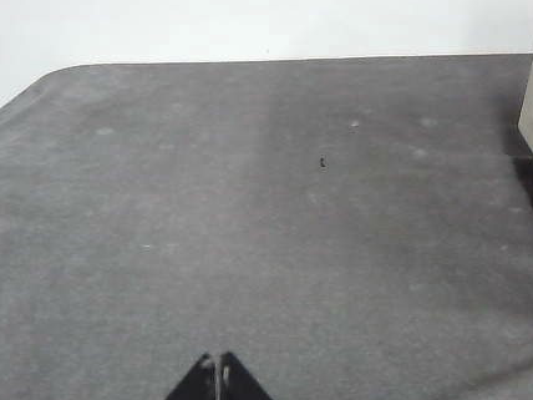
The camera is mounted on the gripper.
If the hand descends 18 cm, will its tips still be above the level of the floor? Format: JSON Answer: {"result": false}
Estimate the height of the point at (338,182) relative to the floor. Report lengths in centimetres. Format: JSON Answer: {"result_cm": 0.0}
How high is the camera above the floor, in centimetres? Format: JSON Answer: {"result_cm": 20.7}
